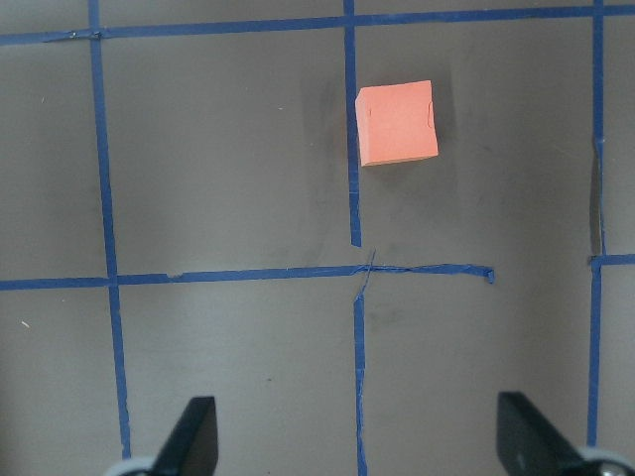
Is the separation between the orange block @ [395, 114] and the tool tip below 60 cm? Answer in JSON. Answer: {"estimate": true}
